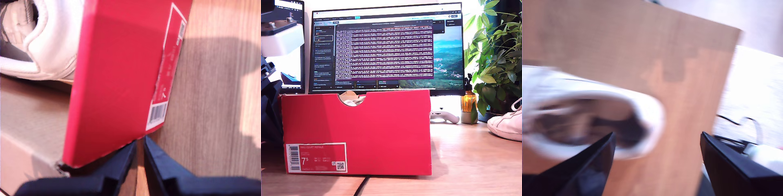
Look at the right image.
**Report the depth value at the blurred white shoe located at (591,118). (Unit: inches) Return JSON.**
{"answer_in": 10.9}

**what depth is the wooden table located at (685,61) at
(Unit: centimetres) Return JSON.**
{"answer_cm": 28.5}

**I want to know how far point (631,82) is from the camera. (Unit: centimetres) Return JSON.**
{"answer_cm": 28.1}

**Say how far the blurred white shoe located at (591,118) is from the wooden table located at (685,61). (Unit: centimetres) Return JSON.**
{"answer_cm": 16.6}

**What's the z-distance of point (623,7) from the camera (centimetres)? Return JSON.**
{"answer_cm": 28.3}

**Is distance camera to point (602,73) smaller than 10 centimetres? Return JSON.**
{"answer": false}

